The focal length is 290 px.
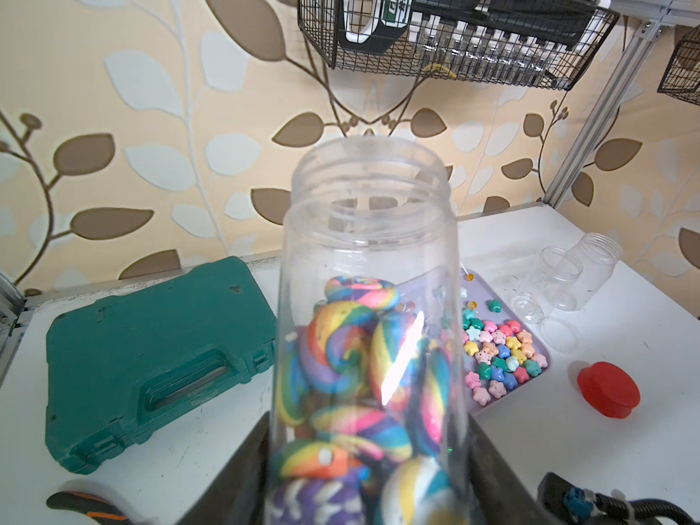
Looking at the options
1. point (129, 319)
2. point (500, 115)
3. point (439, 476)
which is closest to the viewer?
point (439, 476)

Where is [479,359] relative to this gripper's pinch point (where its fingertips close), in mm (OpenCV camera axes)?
(192, 89, 341)

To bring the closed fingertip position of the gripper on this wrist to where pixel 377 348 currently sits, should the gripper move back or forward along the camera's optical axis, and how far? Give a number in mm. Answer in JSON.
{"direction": "back", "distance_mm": 25}

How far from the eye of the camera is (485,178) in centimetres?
69.7

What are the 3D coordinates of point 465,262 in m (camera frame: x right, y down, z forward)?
(0.244, 0.000, 0.603)

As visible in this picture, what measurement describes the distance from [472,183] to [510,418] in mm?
491

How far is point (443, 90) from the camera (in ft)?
1.71

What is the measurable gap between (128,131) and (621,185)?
987 millimetres

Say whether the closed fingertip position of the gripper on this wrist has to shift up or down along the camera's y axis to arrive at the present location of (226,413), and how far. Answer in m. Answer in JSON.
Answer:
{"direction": "down", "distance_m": 0.128}

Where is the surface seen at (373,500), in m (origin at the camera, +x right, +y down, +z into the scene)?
(0.005, 0.049, 0.064)

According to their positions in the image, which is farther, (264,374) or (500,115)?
(500,115)

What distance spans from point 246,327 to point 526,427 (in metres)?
0.40

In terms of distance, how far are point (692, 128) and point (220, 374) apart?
943 mm

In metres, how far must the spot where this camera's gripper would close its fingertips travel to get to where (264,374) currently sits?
0.36

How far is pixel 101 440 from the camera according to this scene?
32.2 cm

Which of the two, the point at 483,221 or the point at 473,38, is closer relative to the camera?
the point at 473,38

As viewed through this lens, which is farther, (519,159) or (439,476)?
(519,159)

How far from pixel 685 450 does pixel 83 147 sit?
890 mm

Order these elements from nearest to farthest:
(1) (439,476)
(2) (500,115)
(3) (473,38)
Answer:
(1) (439,476) → (3) (473,38) → (2) (500,115)

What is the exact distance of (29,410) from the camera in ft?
1.24

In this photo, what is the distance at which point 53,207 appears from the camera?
0.44 metres

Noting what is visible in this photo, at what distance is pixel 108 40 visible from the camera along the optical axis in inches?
13.80

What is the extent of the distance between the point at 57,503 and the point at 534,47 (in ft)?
2.29

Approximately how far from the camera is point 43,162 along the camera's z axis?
1.320 feet

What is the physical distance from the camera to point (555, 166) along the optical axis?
75.7 cm

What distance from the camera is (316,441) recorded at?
0.221 ft

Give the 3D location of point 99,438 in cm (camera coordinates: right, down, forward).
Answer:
(-25.7, 17.0, 32.0)
